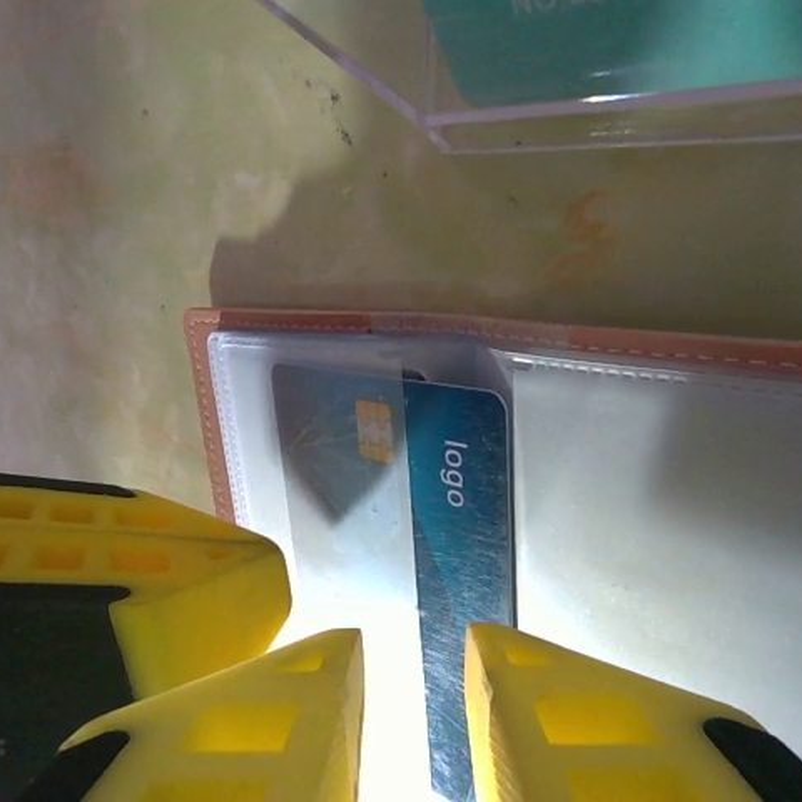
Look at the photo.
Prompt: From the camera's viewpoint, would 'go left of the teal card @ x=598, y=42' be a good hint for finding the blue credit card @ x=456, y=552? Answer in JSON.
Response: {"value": "yes"}

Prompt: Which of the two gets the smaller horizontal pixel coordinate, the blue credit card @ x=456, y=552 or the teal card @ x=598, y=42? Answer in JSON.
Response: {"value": "the blue credit card"}

